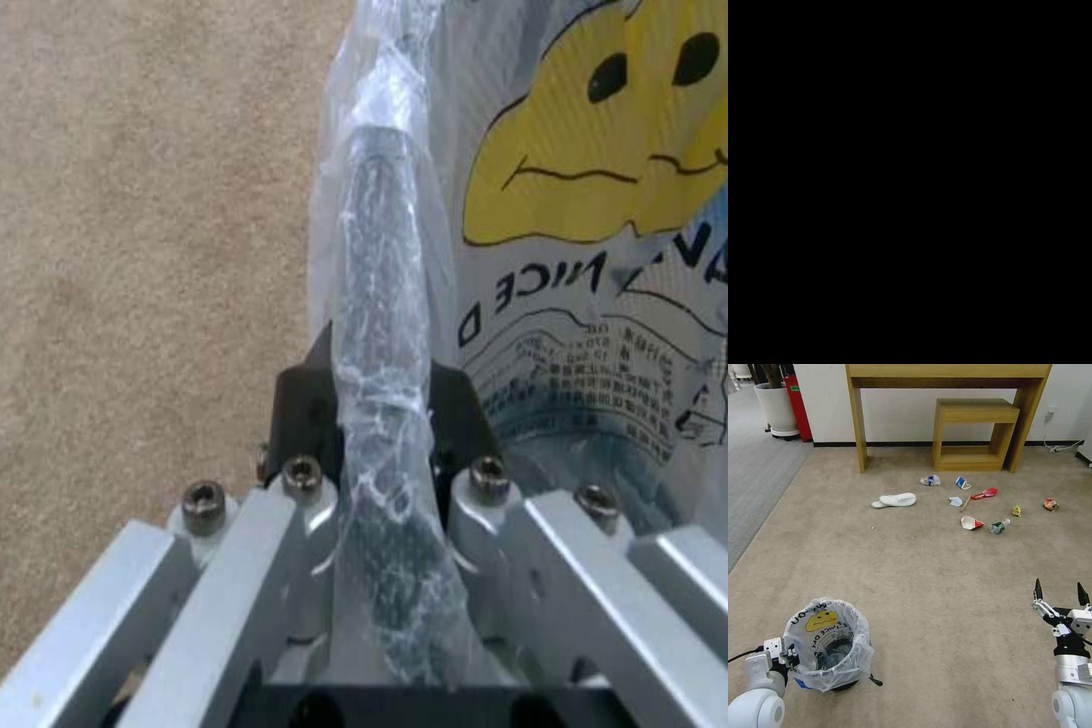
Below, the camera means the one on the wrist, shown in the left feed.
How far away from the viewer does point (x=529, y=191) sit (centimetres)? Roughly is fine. It's 18 centimetres away.
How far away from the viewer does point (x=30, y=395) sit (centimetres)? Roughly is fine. It's 34 centimetres away.
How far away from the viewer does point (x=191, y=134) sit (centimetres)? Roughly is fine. It's 42 centimetres away.
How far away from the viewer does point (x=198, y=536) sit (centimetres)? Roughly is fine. It's 9 centimetres away.
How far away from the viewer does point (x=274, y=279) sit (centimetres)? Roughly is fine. It's 38 centimetres away.
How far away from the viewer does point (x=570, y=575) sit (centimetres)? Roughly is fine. It's 8 centimetres away.
